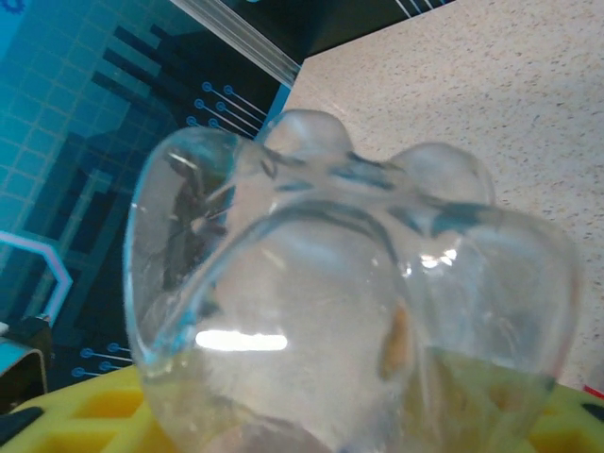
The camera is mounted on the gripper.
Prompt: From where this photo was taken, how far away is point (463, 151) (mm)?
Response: Roughly 357 mm.

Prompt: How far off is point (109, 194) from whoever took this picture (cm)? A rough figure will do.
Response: 64 cm or so.

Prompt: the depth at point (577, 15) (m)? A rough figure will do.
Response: Approximately 0.32 m.

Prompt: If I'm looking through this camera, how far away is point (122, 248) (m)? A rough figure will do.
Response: 0.66 m or so.

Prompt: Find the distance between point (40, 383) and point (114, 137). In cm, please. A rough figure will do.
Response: 59 cm or so.

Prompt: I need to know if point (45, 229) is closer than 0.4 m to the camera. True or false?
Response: False

